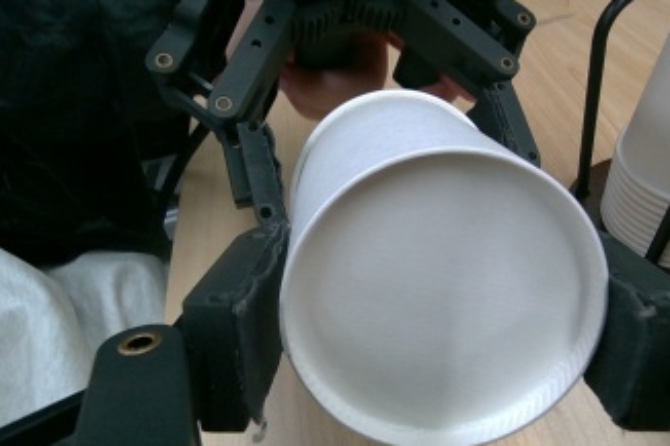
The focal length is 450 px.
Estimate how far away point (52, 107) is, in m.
0.267
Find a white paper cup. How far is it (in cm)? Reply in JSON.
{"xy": [447, 282], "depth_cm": 7.4}
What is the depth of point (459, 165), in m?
0.068
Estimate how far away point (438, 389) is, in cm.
7.8
